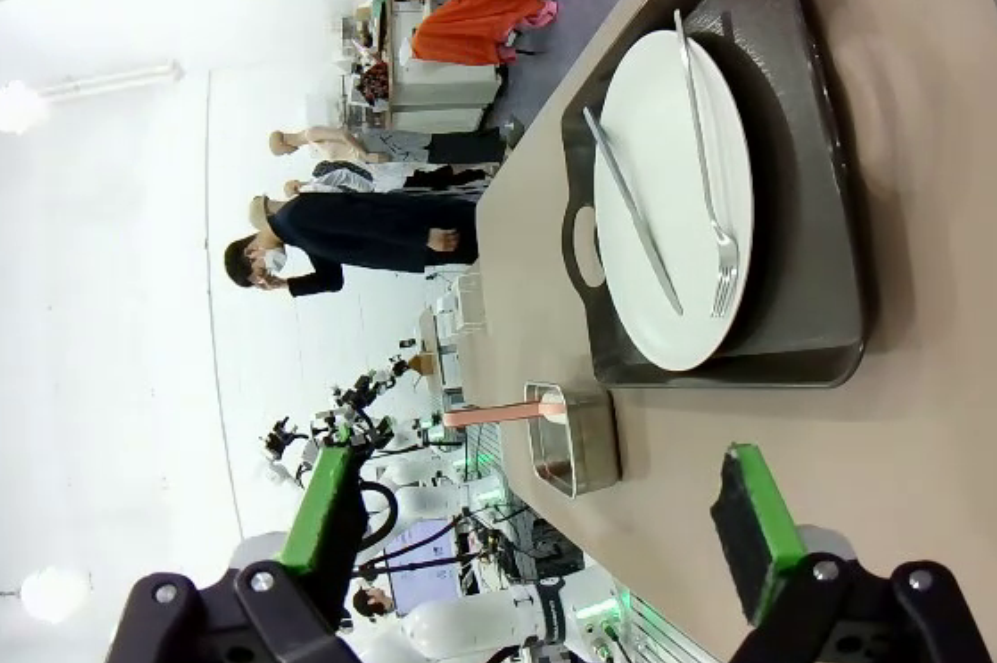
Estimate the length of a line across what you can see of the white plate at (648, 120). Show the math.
Physical span ≈ 25.5 cm
Edges: (673, 32), (673, 369)
Span in the image = 369 - 32 = 337 px
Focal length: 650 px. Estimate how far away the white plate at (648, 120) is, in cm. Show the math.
Depth = focal length * physical span / span in the image = 650 * 25.5 / 337 = 49.2 cm
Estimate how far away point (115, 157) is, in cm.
383.0
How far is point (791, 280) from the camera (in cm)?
37.8
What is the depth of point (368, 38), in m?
3.968
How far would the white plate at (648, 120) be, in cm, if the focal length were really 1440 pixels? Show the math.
Depth = focal length * physical span / span in the image = 1440 * 25.5 / 337 = 109.0 cm
